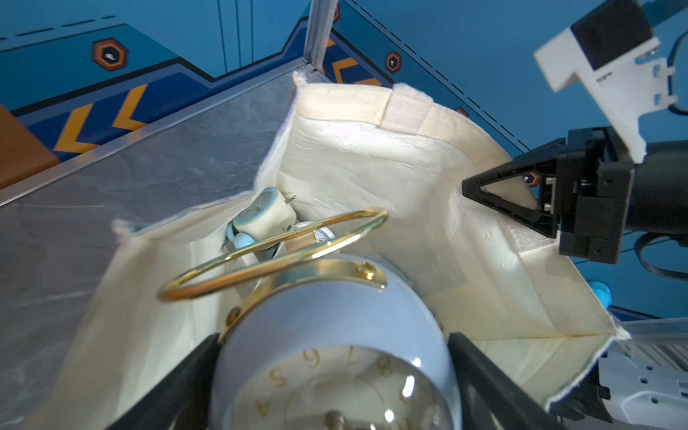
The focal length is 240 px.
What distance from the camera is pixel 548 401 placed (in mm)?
140

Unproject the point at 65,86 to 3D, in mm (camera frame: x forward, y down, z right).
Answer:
(337, -164, -381)

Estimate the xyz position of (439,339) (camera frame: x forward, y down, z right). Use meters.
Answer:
(0.077, 0.039, 0.033)

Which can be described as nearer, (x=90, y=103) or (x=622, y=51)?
(x=622, y=51)

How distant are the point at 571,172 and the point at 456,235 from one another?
113 mm

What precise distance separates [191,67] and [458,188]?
0.510m

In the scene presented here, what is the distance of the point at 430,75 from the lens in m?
0.542

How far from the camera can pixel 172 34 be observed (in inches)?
15.60

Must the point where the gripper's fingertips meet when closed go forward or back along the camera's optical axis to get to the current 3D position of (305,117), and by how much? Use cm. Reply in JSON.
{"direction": "forward", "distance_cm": 9.9}

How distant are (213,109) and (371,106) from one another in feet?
1.406

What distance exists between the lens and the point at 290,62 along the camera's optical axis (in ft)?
2.125

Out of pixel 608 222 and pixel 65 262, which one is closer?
pixel 608 222

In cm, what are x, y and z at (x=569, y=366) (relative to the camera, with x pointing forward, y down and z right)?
(15.6, 9.5, 15.1)

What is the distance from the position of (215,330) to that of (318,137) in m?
0.222

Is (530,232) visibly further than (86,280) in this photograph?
No

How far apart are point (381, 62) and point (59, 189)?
25.74 inches

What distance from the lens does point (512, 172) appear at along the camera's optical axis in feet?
0.667

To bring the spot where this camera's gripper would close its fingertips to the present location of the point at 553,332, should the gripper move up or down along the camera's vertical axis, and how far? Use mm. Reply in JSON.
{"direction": "down", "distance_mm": 41}

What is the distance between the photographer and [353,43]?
2.000 ft

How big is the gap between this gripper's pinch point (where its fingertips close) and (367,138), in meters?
0.183

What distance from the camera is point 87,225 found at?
0.348 metres

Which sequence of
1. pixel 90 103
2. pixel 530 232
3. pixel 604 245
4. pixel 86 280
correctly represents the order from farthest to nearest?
pixel 90 103 → pixel 86 280 → pixel 530 232 → pixel 604 245

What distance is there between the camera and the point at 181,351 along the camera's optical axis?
0.658 ft

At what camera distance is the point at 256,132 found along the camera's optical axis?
1.655ft

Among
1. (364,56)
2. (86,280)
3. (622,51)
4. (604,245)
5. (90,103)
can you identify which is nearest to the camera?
(622,51)

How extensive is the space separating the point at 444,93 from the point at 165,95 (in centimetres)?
57.8

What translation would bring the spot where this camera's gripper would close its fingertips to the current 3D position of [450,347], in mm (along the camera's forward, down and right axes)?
(0, 0, 45)
